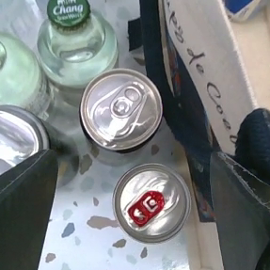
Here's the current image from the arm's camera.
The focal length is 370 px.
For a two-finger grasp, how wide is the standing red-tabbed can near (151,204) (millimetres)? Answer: 51
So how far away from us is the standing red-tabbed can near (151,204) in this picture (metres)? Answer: 0.241
